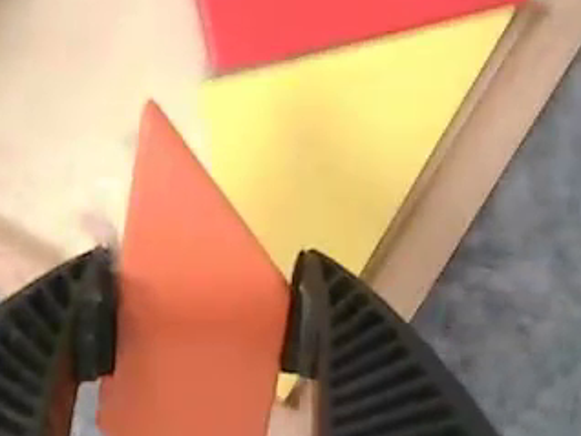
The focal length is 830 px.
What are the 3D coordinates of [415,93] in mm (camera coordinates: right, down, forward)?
(26, -26, 179)

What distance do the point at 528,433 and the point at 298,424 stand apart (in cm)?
5.6

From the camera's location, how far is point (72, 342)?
0.364 ft

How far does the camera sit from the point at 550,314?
20.0 centimetres

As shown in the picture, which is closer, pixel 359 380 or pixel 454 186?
pixel 359 380

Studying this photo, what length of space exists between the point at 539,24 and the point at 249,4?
62mm

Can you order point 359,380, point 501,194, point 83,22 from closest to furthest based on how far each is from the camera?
point 359,380 → point 83,22 → point 501,194

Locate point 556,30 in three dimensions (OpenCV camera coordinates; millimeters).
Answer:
(56, -40, 184)

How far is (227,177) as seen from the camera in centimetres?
17.6

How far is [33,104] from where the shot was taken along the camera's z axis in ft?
0.563

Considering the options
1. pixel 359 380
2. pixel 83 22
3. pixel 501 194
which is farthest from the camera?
pixel 501 194

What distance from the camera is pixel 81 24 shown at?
17.1 centimetres

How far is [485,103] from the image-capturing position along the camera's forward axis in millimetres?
183

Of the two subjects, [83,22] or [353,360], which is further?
[83,22]

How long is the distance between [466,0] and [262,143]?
2.06 inches

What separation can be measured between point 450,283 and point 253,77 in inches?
2.55

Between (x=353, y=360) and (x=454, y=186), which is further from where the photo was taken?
(x=454, y=186)

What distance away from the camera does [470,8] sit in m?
0.179

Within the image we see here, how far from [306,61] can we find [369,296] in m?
0.070

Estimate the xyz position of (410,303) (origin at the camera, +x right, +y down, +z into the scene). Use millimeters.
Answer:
(25, 18, 185)

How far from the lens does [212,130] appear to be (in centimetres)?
17.6

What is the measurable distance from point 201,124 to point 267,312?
0.060 meters

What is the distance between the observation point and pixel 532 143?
19.4cm
